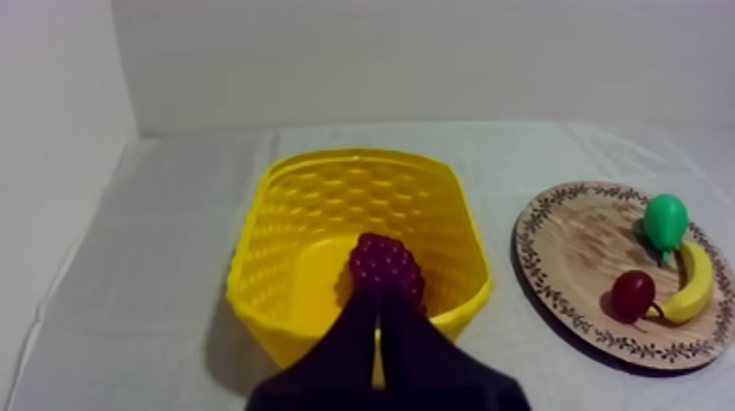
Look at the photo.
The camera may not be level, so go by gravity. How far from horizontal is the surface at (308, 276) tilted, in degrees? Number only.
2
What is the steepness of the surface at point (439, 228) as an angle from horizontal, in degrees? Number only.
75
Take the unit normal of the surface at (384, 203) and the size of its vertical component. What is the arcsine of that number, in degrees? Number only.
9
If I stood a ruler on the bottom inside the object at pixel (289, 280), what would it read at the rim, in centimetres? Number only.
11.0
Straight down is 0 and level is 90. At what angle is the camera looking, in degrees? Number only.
52
